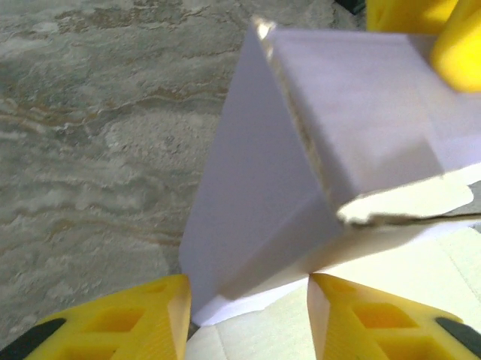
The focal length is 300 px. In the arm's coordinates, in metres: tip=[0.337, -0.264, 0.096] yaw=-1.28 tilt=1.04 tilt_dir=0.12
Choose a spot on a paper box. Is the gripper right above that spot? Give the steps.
Paper box: pixel (301, 135)
Spot straight below the gripper: (248, 291)
Gap right in the picture ≈ -0.008 m (measured in the arm's xy plane; from this camera angle, the point appears right of the landing spot)
Gap up in the picture ≈ 0.013 m
Picture right, in the arm's axes = (cos(yaw), sin(yaw)) = (cos(-1.28), sin(-1.28)) = (0.287, -0.958)
Picture up, in the arm's axes = (-sin(yaw), cos(yaw)) = (0.958, 0.287)
Move = gap right · picture right + gap up · picture up = -0.008 · (0.287, -0.958) + 0.013 · (0.958, 0.287) = (0.010, 0.011) m
New position = tip + move = (0.337, -0.264) + (0.010, 0.011) = (0.347, -0.253) m
Distance to move = √(0.010² + 0.011²) = 0.015 m
Lined up (within 0.02 m)? 0.015 < 0.02, so yes
